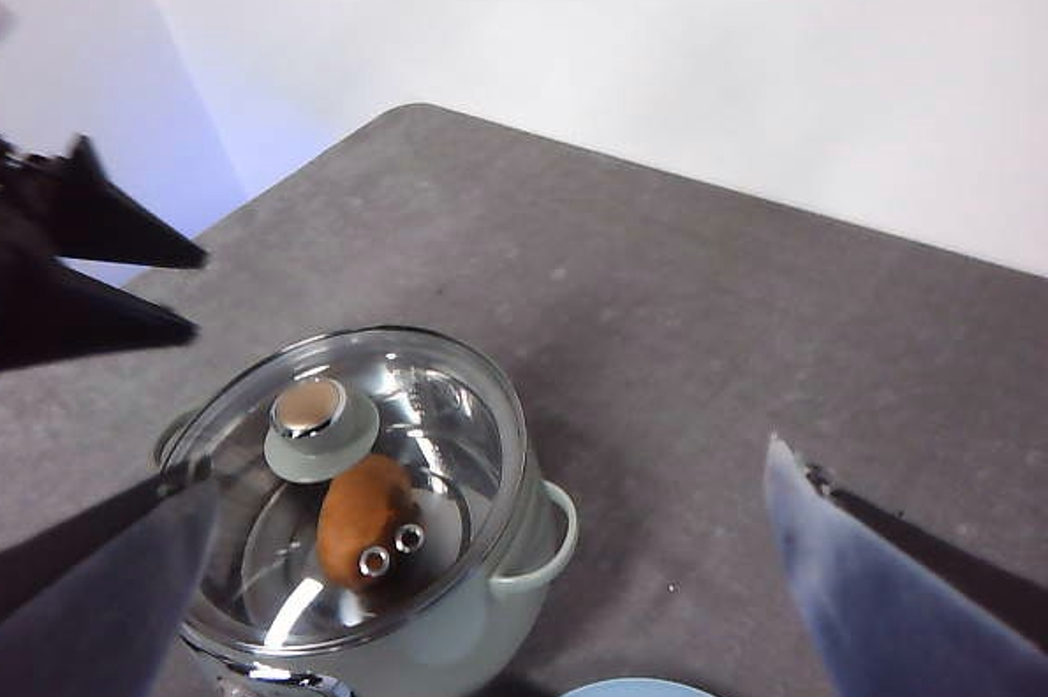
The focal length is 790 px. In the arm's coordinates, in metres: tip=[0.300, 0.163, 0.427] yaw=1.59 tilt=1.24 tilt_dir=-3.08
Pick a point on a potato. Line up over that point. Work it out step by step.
Potato: pixel (363, 520)
Going straight down, the gripper lands: below the picture
Gap right in the picture: about -0.117 m
Gap up in the picture: about 0.215 m
Picture right, in the arm's axes = (cos(yaw), sin(yaw)) = (cos(1.59), sin(1.59)) = (-0.019, 1.000)
Picture up, in the arm's axes = (-sin(yaw), cos(yaw)) = (-1.000, -0.019)
Move = gap right * picture right + gap up * picture up = -0.117 * (-0.019, 1.000) + 0.215 * (-1.000, -0.019) = (-0.213, -0.121) m
New position = tip + move = (0.300, 0.163) + (-0.213, -0.121) = (0.087, 0.042) m
Length of the move = sqrt((-0.213)^2 + (-0.121)^2) = 0.245 m
Lined up before moving (within 0.02 m)? 0.245 >= 0.02, so no
